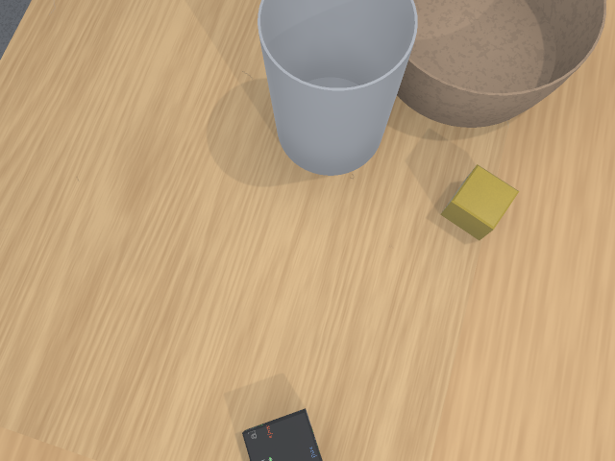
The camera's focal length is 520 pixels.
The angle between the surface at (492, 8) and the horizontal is 0 degrees.
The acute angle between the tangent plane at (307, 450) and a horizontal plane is 0 degrees.
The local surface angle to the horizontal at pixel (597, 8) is 88 degrees.
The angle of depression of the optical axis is 75 degrees.
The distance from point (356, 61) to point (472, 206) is 10 centimeters.
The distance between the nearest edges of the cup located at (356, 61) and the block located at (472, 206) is 5 centimeters.
